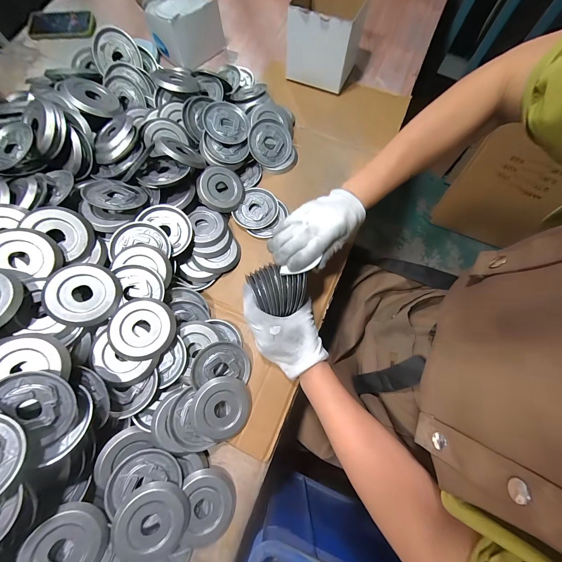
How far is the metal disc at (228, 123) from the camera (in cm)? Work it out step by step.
Endpoints: (202, 123), (249, 123)
True size ≈ 8.8 cm
Size in pixels = 249 - 202 = 47 px
Focal length ≈ 250 px
Depth = focal length · true size / size in pixels = 250 · 8.8 / 47 = 46.8 cm
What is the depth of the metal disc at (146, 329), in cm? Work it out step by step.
Endpoints: (107, 329), (176, 329)
True size ≈ 9.6 cm
Size in pixels = 176 - 107 = 69 px
Depth = focal length · true size / size in pixels = 250 · 9.6 / 69 = 34.8 cm
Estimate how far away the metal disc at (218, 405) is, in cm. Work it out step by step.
Endpoints: (220, 376), (220, 442)
True size ≈ 9.4 cm
Size in pixels = 442 - 376 = 66 px
Depth = focal length · true size / size in pixels = 250 · 9.4 / 66 = 35.6 cm
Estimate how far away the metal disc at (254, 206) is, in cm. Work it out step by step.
Endpoints: (232, 212), (278, 212)
True size ≈ 8.5 cm
Size in pixels = 278 - 232 = 46 px
Depth = focal length · true size / size in pixels = 250 · 8.5 / 46 = 46.2 cm
